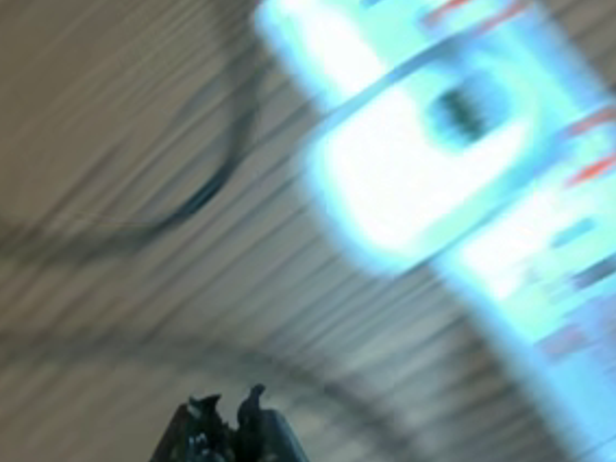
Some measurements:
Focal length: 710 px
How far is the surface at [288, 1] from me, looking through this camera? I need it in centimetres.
Approximately 23.5 cm.

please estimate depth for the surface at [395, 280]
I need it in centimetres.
Its depth is about 25.2 cm.

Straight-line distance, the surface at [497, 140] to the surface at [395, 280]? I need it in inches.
2.9 in or so.

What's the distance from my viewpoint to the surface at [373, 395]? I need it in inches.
10.0 in.

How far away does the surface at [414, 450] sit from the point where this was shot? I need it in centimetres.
That's 25.1 cm.

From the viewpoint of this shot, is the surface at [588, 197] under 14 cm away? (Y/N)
N.

